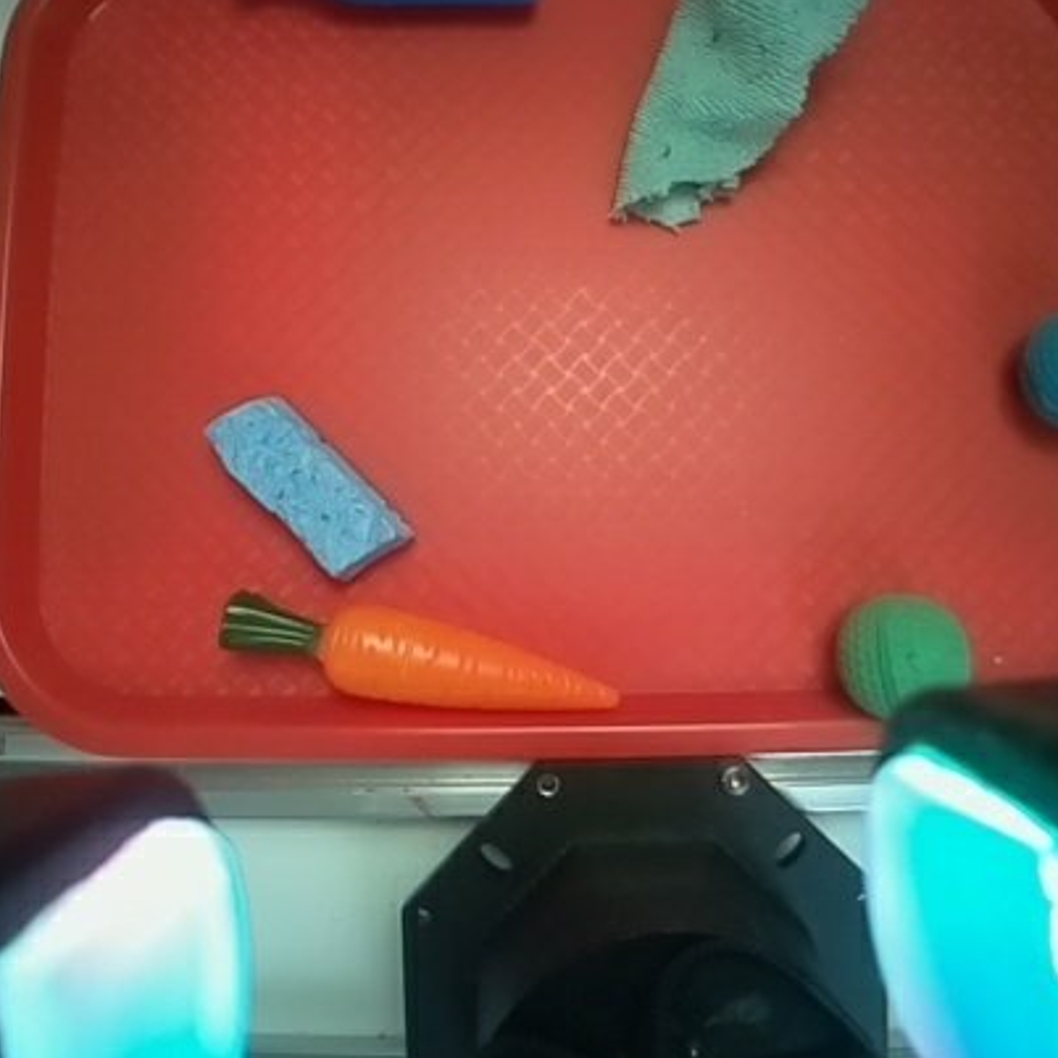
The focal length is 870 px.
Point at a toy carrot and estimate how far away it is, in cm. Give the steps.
Location: (422, 654)
Edges: (219, 632), (610, 687)
Size in the image = sqrt((610 - 219)**2 + (687 - 632)**2) = 395 px
Real size ~ 13.5 cm
Distance = focal length * real size / size in the image = 870 * 13.5 / 395 = 29.7 cm
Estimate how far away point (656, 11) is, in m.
0.330
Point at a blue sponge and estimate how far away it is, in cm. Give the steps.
Location: (306, 488)
Edges: (234, 411), (377, 558)
Size in the image = sqrt((377 - 234)**2 + (558 - 411)**2) = 205 px
Real size ~ 7.3 cm
Distance = focal length * real size / size in the image = 870 * 7.3 / 205 = 31.0 cm
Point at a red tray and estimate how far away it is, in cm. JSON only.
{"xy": [554, 261], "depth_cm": 32.1}
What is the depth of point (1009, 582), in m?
0.314
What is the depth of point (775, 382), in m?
0.320
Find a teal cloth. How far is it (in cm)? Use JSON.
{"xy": [756, 40], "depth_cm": 29.3}
